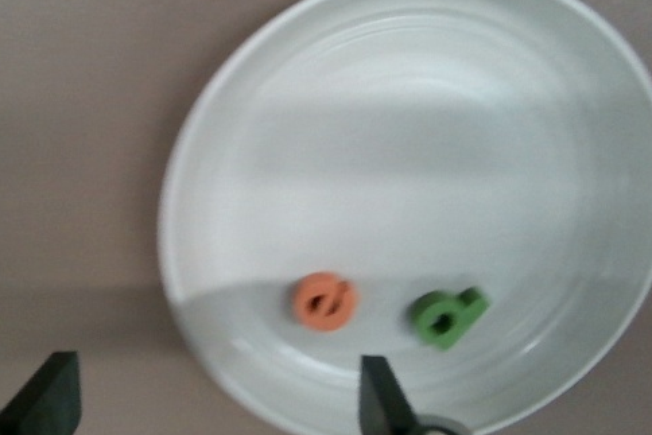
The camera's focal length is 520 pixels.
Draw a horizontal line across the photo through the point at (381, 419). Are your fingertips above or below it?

In the photo, the fingertips are above the point at (381, 419).

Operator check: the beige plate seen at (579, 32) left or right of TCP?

The lateral correction needed for the beige plate seen at (579, 32) is to the right.

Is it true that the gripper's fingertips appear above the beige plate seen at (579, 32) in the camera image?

No.

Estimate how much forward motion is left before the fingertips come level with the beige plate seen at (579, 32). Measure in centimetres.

Along the tool axis, the beige plate seen at (579, 32) sits beyond the tool tip by 3.4 centimeters.

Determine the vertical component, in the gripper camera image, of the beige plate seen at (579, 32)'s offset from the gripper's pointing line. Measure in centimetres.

Seen from the wrist camera, the beige plate seen at (579, 32) sits off the gripper axis vertically, at 11.0 centimeters up.

